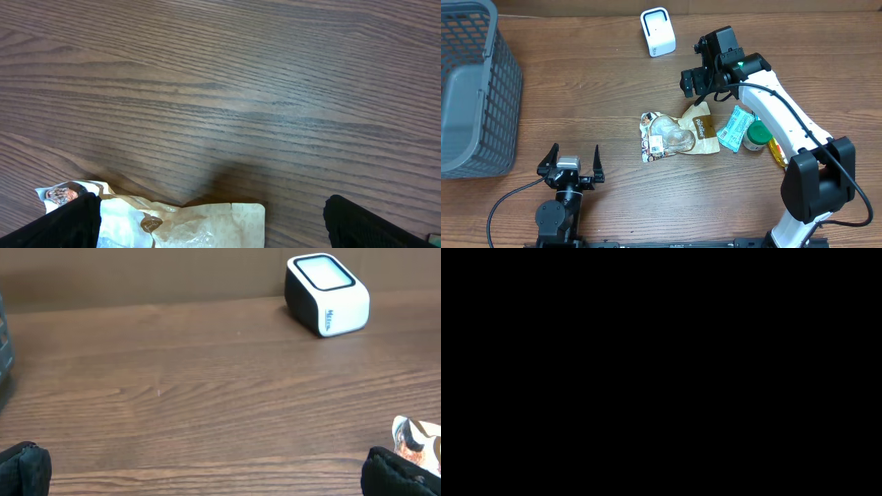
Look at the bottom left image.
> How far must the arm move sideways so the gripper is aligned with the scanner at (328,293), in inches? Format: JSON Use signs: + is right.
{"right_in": 7.0}
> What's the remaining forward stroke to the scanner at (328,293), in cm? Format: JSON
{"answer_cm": 38.2}
